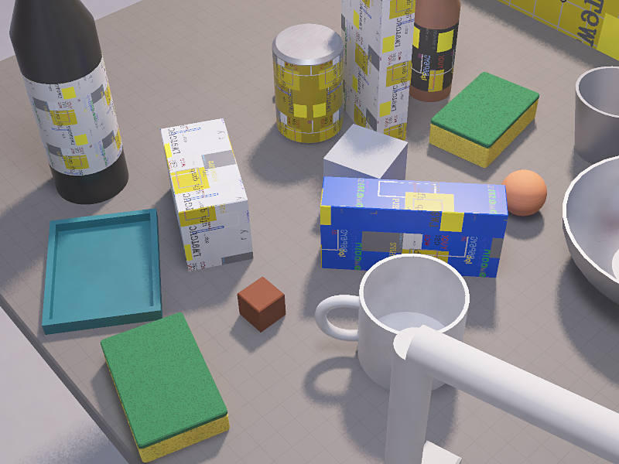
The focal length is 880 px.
camera depth of the ball located at <524, 192> (centimetres) ... 84
camera depth of the block located at <261, 304> (centimetres) ... 76
the sponge located at <165, 387> distance from lens (centimetres) ... 71
